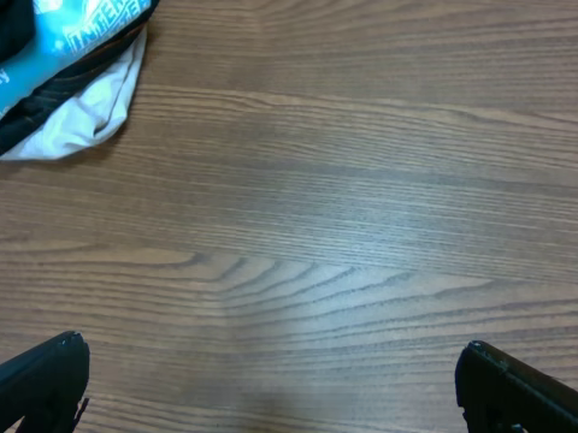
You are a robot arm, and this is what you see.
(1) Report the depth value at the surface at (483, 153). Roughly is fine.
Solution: 14 inches
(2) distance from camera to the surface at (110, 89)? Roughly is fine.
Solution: 13 inches
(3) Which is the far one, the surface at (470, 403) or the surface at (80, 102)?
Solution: the surface at (80, 102)
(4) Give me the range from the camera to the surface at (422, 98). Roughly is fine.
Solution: 15 inches
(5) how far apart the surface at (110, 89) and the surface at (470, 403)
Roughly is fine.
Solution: 14 inches
